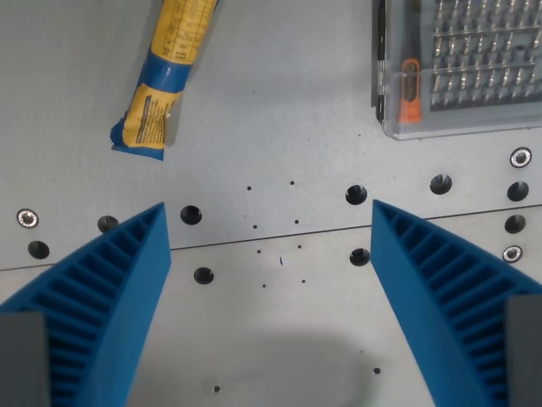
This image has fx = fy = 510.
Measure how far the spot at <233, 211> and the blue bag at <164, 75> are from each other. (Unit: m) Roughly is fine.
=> 0.13 m
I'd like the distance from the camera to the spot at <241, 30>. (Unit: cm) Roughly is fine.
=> 37 cm
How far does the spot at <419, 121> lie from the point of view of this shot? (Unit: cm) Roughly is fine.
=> 39 cm
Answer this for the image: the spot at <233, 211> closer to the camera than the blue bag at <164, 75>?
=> No
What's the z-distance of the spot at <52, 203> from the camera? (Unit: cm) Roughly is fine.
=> 43 cm
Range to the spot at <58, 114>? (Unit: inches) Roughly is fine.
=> 16 in
